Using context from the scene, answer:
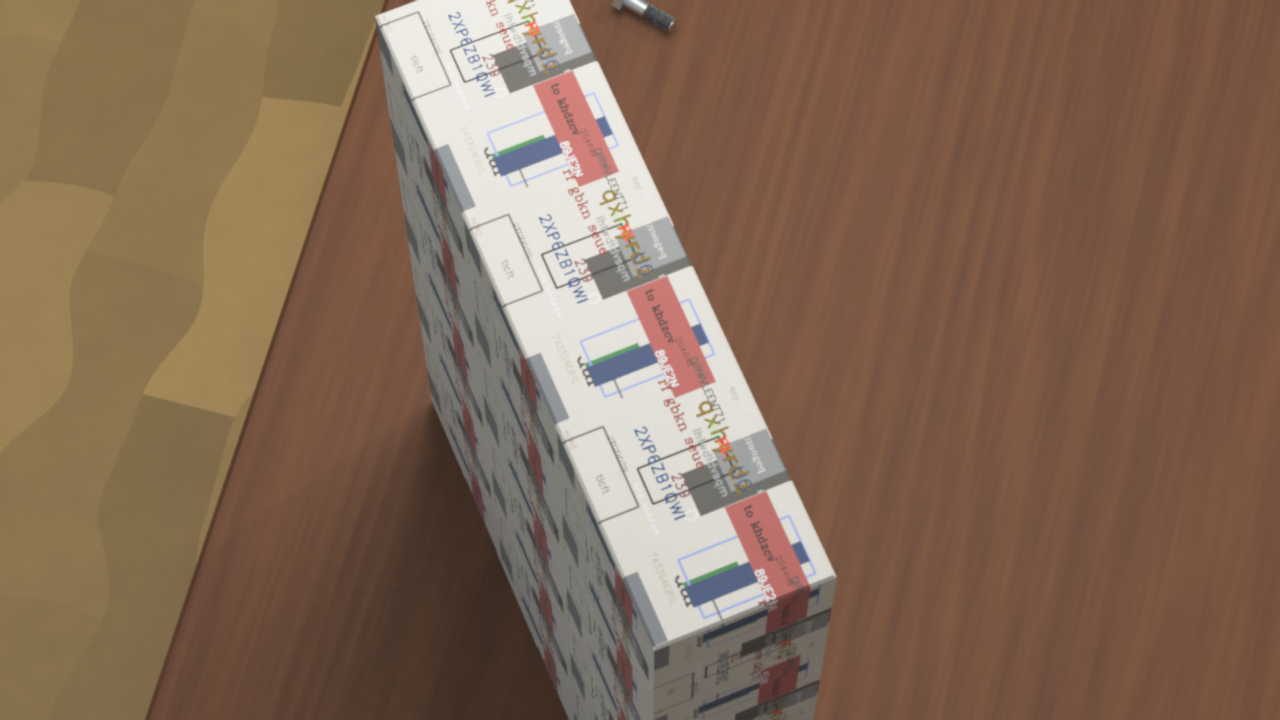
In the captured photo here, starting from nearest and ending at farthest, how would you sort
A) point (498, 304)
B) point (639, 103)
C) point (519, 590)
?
point (498, 304) → point (519, 590) → point (639, 103)

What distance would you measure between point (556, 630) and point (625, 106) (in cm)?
24.1

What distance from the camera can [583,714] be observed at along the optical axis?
1155 mm

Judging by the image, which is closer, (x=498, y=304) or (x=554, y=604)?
(x=498, y=304)

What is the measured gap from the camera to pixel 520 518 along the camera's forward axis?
111.4cm

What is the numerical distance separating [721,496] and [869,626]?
1.001 feet

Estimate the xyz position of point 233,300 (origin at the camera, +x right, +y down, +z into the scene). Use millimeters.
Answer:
(-224, -33, 1976)

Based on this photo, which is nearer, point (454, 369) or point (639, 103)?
point (454, 369)

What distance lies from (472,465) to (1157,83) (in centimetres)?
29.8

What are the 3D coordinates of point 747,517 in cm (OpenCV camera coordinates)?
(2.8, 4.1, 92.8)

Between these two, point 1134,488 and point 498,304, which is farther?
point 1134,488

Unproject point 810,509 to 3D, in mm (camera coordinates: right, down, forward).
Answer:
(59, 52, 1240)

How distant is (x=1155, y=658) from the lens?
1.221 m

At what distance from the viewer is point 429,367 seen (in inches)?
47.89

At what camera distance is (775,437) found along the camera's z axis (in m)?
1.250

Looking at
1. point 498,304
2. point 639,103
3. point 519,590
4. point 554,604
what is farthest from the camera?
point 639,103

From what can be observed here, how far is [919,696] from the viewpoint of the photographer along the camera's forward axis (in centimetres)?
121.6

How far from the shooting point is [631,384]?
3.091 feet

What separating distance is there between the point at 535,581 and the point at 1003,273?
23.2cm

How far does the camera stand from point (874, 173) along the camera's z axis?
50.71 inches

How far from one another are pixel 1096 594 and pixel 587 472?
0.346 m

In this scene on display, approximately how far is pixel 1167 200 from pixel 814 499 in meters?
0.172

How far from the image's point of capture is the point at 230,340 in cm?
196.7
